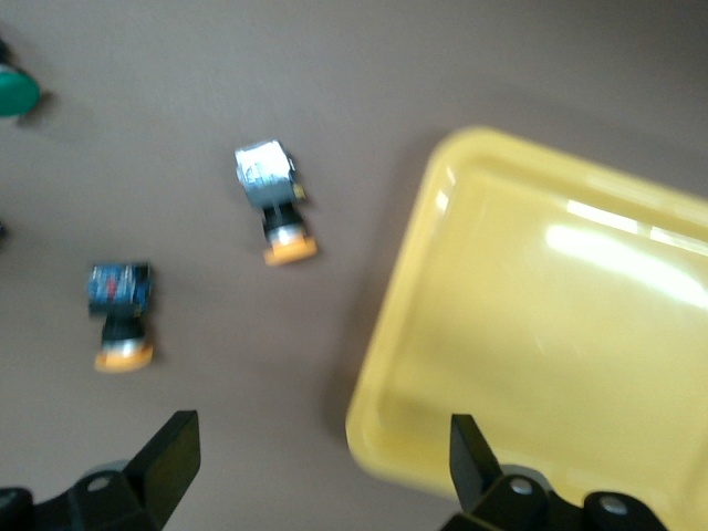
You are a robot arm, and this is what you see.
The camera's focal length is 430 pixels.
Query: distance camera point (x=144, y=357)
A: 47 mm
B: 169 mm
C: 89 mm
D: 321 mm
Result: D
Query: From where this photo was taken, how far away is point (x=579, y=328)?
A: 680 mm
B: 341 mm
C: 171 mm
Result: B
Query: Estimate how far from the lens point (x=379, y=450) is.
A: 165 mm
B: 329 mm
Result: B
